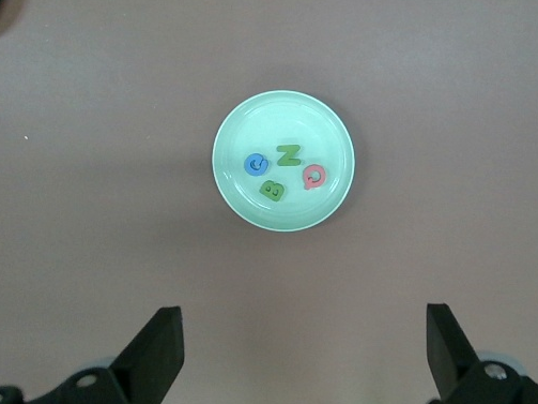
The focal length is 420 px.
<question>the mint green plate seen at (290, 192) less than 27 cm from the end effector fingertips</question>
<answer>no</answer>
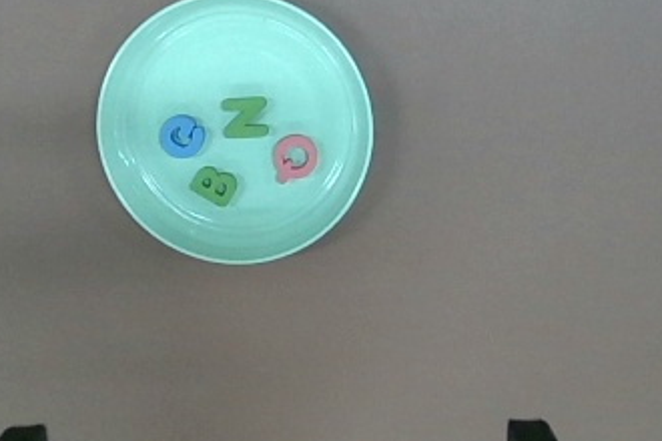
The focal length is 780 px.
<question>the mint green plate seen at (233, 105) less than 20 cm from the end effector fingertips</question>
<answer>no</answer>
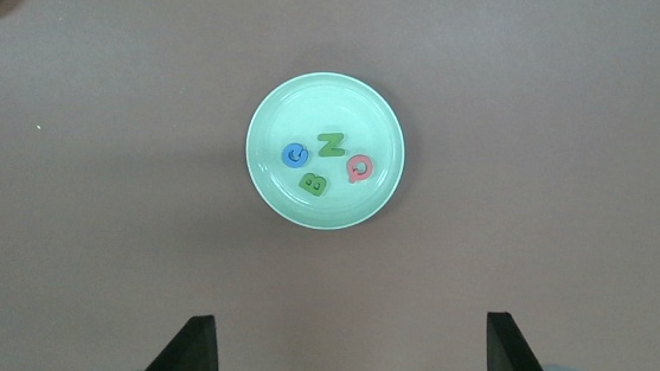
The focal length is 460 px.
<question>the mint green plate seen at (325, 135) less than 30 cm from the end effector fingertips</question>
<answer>no</answer>
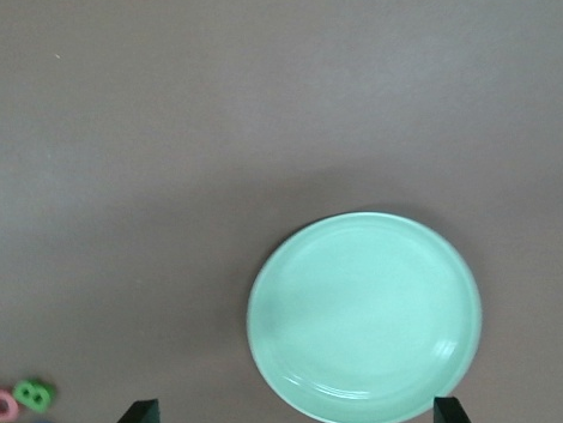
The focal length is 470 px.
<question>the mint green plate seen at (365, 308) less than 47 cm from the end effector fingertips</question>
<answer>yes</answer>
